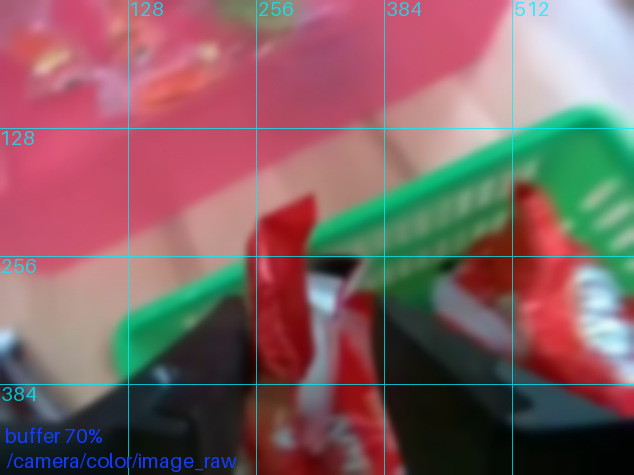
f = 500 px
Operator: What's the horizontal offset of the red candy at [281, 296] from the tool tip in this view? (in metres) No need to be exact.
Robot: Left 0.01 m
